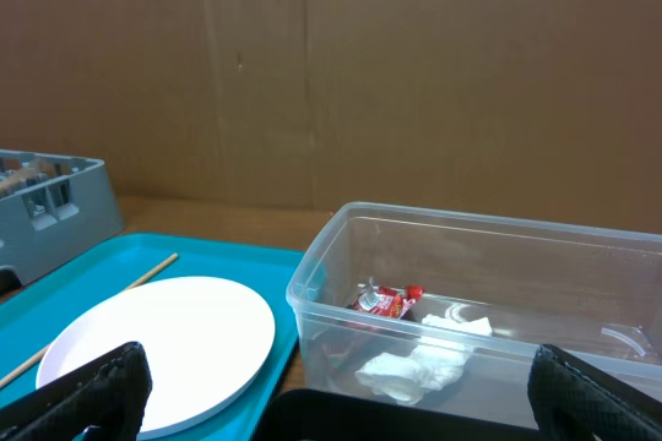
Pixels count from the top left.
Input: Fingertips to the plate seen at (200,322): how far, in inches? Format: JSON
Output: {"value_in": 12.5}
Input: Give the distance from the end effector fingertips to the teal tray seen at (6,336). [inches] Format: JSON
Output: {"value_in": 16.6}
